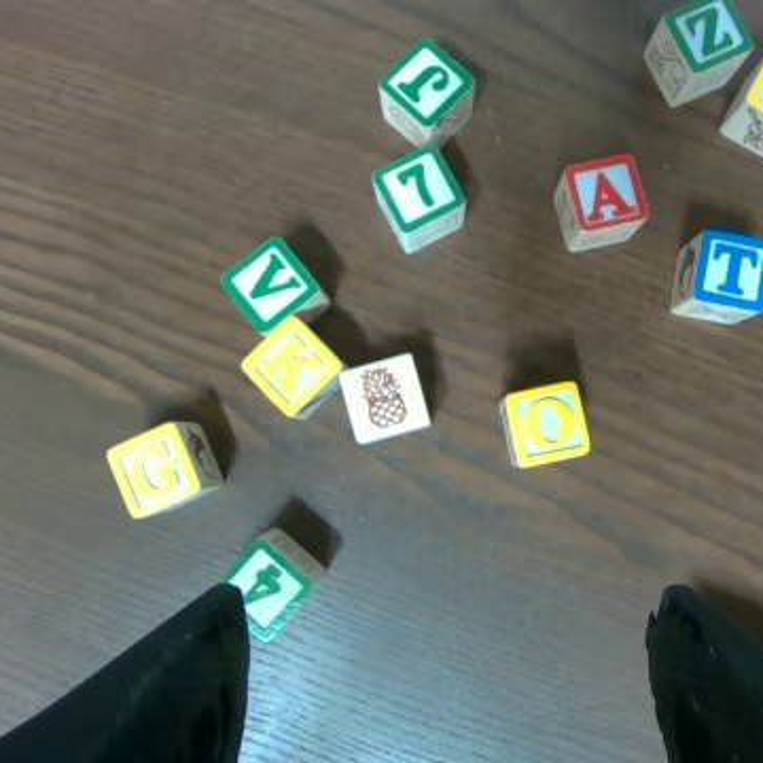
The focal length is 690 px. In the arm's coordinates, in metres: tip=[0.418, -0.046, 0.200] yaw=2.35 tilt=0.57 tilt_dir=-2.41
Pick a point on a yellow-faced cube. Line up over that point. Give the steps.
Yellow-faced cube: at (539, 412)
Spot straight below the gripper: (426, 514)
Gap right in the image ≈ 0.044 m
Gap up in the image ≈ 0.042 m
Image right, in the arm's axes = (cos(yaw), sin(yaw)) = (cos(2.35), sin(2.35)) = (-0.703, 0.711)
Image up, in the arm's axes = (-sin(yaw), cos(yaw)) = (-0.711, -0.703)
Move = gap right × image right + gap up × image up = 0.044 × (-0.703, 0.711) + 0.042 × (-0.711, -0.703) = (-0.061, 0.002) m
Target = tip + move = (0.418, -0.046) + (-0.061, 0.002) = (0.357, -0.044) m
Length of the move = √((-0.061)² + 0.002²) = 0.061 m
Lined up before the move (within 0.02 m)? 0.061 ≥ 0.02, so no
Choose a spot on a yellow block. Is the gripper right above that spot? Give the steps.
Yellow block: at (291, 367)
Spot straight below the gripper: (426, 514)
Gap right in the image ≈ -0.055 m
Gap up in the image ≈ 0.060 m
Image right, in the arm's axes = (cos(yaw), sin(yaw)) = (cos(2.35), sin(2.35)) = (-0.703, 0.711)
Image up, in the arm's axes = (-sin(yaw), cos(yaw)) = (-0.711, -0.703)
Move = gap right × image right + gap up × image up = -0.055 × (-0.703, 0.711) + 0.060 × (-0.711, -0.703) = (-0.004, -0.081) m
Target = tip + move = (0.418, -0.046) + (-0.004, -0.081) = (0.414, -0.127) m
Length of the move = √((-0.004)² + (-0.081)²) = 0.081 m
Lined up (within 0.02 m)? 0.081 ≥ 0.02, so no
